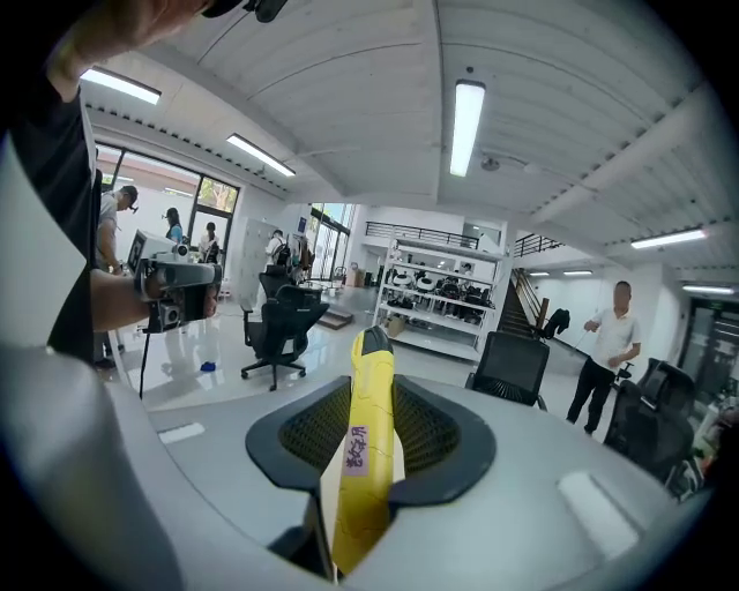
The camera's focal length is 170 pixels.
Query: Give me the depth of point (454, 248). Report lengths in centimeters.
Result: About 264.7 cm.
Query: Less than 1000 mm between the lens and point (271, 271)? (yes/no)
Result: No
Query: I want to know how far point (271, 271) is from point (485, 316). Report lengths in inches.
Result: roughly 146.7 in
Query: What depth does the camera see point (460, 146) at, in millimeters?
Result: Depth: 1213 mm.
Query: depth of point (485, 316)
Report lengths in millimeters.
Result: It's about 2862 mm away.
